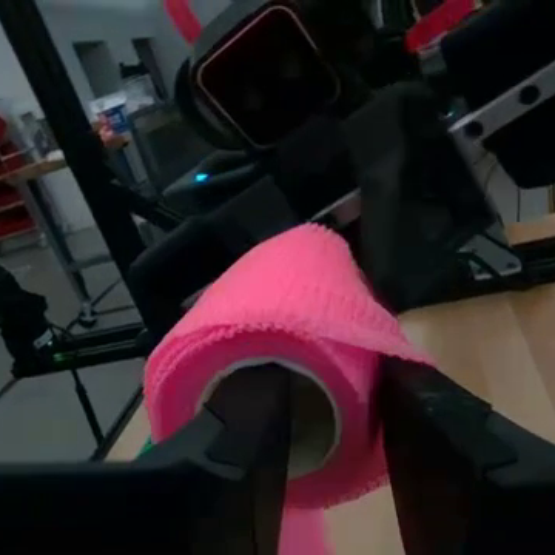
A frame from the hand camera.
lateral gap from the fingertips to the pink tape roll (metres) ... 0.008 to the left
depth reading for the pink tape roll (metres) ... 0.092
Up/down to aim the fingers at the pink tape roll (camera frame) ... up
